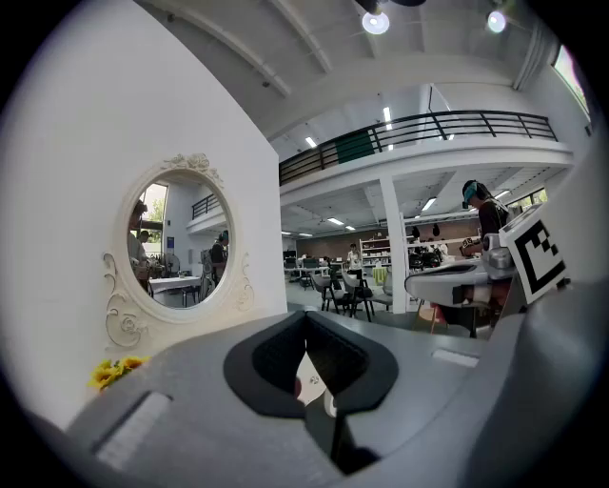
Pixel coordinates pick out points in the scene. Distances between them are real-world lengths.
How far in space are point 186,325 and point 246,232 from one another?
20.77 inches

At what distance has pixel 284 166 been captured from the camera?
3.665 m

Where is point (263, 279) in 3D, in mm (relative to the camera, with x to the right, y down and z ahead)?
(-240, 227, 837)

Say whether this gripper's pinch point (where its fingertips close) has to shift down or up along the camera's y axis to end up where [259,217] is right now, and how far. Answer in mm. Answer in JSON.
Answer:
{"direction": "up", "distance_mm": 206}

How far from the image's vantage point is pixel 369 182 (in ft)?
8.002

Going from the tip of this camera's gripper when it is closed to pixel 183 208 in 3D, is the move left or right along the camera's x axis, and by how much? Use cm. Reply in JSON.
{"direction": "left", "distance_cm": 50.9}

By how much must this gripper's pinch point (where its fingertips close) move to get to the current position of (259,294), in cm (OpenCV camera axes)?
(-26.1, 25.3, 67.7)

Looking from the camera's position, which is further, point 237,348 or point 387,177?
point 387,177

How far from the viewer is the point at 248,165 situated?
812mm

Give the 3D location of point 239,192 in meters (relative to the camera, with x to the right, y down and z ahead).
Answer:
(-0.348, -0.275, 0.728)

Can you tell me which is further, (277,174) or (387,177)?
(387,177)

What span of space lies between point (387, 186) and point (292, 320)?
2766 mm

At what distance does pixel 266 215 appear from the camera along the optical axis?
0.945 meters

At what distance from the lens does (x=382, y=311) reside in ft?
7.979

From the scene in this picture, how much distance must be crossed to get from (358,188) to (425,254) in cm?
180.1

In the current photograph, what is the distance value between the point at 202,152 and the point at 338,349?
2.649 ft

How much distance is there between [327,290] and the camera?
92.46 inches

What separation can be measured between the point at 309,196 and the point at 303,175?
0.649 metres

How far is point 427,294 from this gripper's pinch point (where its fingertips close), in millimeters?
135

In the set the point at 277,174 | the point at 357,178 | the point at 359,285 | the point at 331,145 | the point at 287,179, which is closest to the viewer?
the point at 277,174

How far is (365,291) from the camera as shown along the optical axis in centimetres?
194.4

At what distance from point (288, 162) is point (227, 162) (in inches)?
133.07

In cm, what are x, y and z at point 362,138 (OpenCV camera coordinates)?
(122.9, -215.2, 248.6)

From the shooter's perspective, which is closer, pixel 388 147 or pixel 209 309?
pixel 209 309

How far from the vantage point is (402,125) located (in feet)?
7.383

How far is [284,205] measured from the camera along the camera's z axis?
356.6 cm

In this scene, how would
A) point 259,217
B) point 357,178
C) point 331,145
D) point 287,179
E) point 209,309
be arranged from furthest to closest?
point 287,179, point 331,145, point 357,178, point 259,217, point 209,309
